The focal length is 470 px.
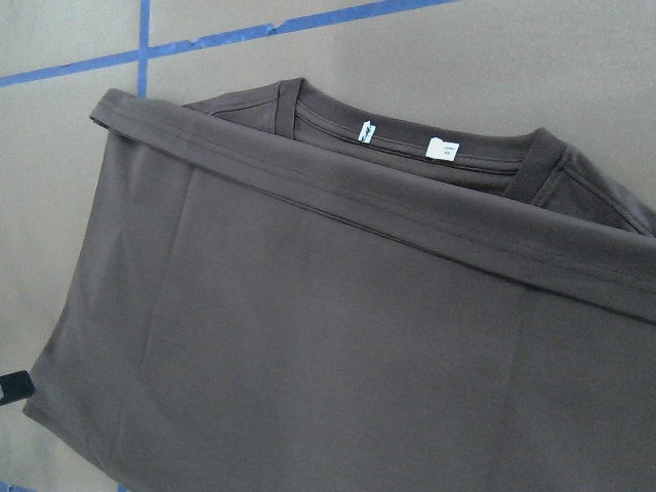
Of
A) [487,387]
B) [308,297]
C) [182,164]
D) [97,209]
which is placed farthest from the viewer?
[97,209]

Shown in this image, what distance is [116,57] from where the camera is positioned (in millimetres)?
418

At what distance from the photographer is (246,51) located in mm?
368

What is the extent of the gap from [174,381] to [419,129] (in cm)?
26.7

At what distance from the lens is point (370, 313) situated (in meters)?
0.321

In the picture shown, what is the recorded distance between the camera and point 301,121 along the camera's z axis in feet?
1.142

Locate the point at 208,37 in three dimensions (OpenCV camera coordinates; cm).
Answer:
(-9.7, -16.7, 38.2)

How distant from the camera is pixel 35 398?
43.0cm

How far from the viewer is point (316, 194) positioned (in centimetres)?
33.7

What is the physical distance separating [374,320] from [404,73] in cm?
16.9

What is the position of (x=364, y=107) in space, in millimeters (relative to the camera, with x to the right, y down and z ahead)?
(25, -96, 332)

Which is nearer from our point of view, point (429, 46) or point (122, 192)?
point (429, 46)

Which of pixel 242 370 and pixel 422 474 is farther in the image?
pixel 242 370

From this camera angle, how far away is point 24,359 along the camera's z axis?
0.439 m

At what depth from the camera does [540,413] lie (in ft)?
0.918

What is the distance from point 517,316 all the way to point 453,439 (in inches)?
3.42

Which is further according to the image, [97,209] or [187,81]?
[97,209]

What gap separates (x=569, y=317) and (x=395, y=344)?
0.349 ft

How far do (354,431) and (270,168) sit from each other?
193 millimetres

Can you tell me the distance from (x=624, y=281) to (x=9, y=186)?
0.521 metres

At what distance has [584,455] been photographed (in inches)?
10.62

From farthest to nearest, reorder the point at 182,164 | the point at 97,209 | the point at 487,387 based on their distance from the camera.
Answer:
the point at 97,209 → the point at 182,164 → the point at 487,387

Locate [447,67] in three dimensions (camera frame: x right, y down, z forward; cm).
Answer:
(7.8, -11.7, 31.2)
